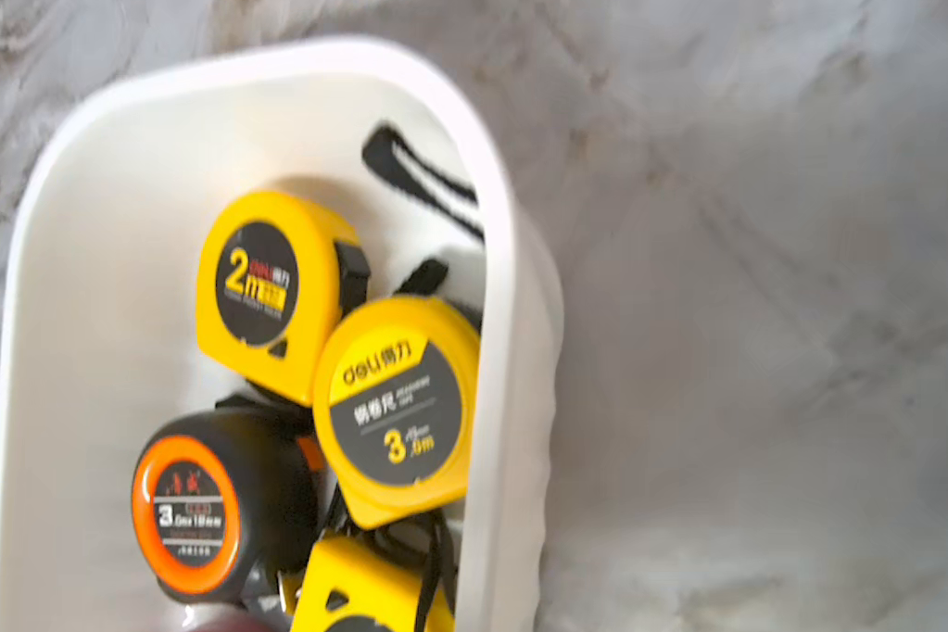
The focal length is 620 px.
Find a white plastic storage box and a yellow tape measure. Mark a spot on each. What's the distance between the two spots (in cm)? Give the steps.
White plastic storage box: at (184, 136), depth ≈ 17.9 cm
Yellow tape measure: at (283, 264), depth ≈ 18.2 cm
Offset across the image ≈ 4.3 cm
Depth offset = 18.2 − 17.9 = 0.3 cm
Total distance = √(offset across the image² + depth offset²) = √(4.3² + 0.3²) = 4.3 cm
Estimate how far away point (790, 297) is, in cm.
14.7
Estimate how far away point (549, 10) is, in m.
0.176
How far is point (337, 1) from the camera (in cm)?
21.2
